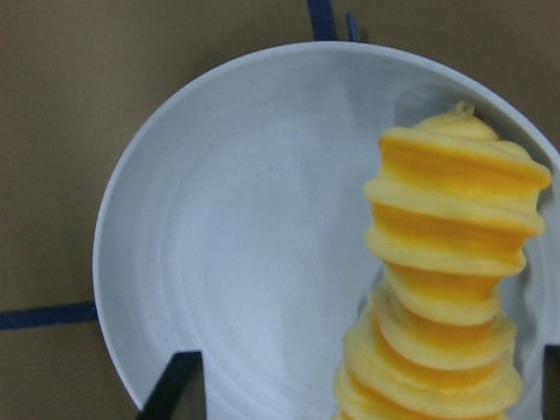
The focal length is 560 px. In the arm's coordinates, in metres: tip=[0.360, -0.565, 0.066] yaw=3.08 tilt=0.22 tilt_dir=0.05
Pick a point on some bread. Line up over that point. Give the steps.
Bread: pixel (446, 279)
Going straight down, the gripper lands at: (382, 316)
Error right in the picture ≈ 0.021 m
Error up in the picture ≈ 0.015 m
Picture right, in the arm's axes = (cos(yaw), sin(yaw)) = (cos(3.08), sin(3.08)) = (-0.998, 0.062)
Picture up, in the arm's axes = (-sin(yaw), cos(yaw)) = (-0.062, -0.998)
Move = error right · picture right + error up · picture up = 0.021 · (-0.998, 0.062) + 0.015 · (-0.062, -0.998) = (-0.022, -0.014) m
Target = tip + move = (0.360, -0.565) + (-0.022, -0.014) = (0.338, -0.579) m
Distance to move = √((-0.022)² + (-0.014)²) = 0.026 m
Lined up before moving (within 0.02 m)? 0.026 ≥ 0.02, so no
